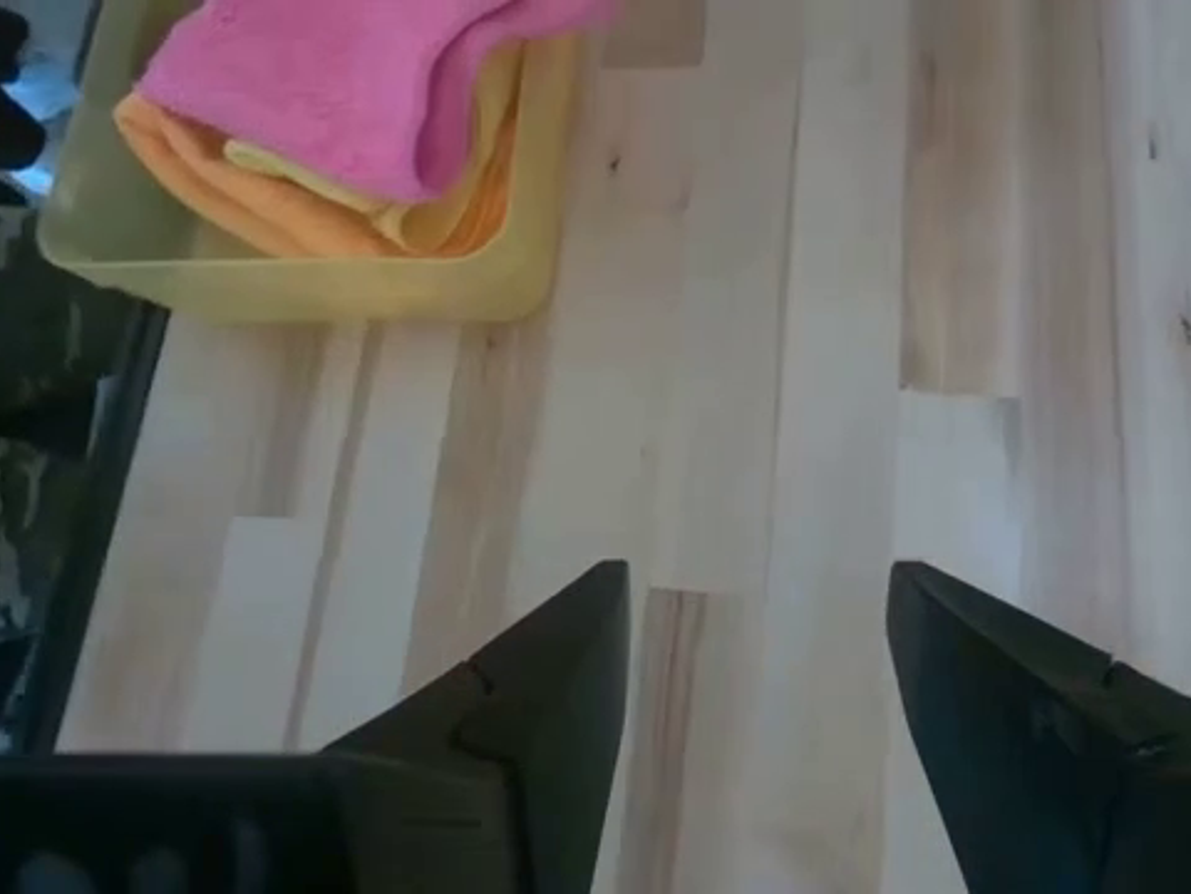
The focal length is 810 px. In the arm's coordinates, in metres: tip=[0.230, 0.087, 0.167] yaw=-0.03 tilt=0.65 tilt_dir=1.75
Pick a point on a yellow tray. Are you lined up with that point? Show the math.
Yellow tray: at (125, 237)
Spot straight below the gripper: (796, 643)
Gap right in the image ≈ -0.263 m
Gap up in the image ≈ 0.159 m
Image right, in the arm's axes = (cos(yaw), sin(yaw)) = (cos(-0.03), sin(-0.03)) = (1.000, -0.030)
Image up, in the arm's axes = (-sin(yaw), cos(yaw)) = (0.030, 1.000)
Move = gap right × image right + gap up × image up = -0.263 × (1.000, -0.030) + 0.159 × (0.030, 1.000) = (-0.258, 0.167) m
New position = tip + move = (0.230, 0.087) + (-0.258, 0.167) = (-0.028, 0.254) m
Distance to move = √((-0.258)² + 0.167²) = 0.307 m
Lined up (within 0.02 m)? 0.307 ≥ 0.02, so no
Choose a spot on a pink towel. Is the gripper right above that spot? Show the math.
Pink towel: at (336, 78)
Spot straight below the gripper: (796, 643)
Gap right in the image ≈ -0.146 m
Gap up in the image ≈ 0.183 m
Image right, in the arm's axes = (cos(yaw), sin(yaw)) = (cos(-0.03), sin(-0.03)) = (1.000, -0.030)
Image up, in the arm's axes = (-sin(yaw), cos(yaw)) = (0.030, 1.000)
Move = gap right × image right + gap up × image up = -0.146 × (1.000, -0.030) + 0.183 × (0.030, 1.000) = (-0.141, 0.187) m
New position = tip + move = (0.230, 0.087) + (-0.141, 0.187) = (0.089, 0.274) m
Distance to move = √((-0.141)² + 0.187²) = 0.234 m
Lined up (within 0.02 m)? 0.234 ≥ 0.02, so no
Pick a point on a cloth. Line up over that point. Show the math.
Cloth: at (418, 224)
Spot straight below the gripper: (796, 643)
Gap right in the image ≈ -0.137 m
Gap up in the image ≈ 0.154 m
Image right, in the arm's axes = (cos(yaw), sin(yaw)) = (cos(-0.03), sin(-0.03)) = (1.000, -0.030)
Image up, in the arm's axes = (-sin(yaw), cos(yaw)) = (0.030, 1.000)
Move = gap right × image right + gap up × image up = -0.137 × (1.000, -0.030) + 0.154 × (0.030, 1.000) = (-0.132, 0.158) m
New position = tip + move = (0.230, 0.087) + (-0.132, 0.158) = (0.098, 0.245) m
Distance to move = √((-0.132)² + 0.158²) = 0.206 m
Lined up already (within 0.02 m)? 0.206 ≥ 0.02, so no
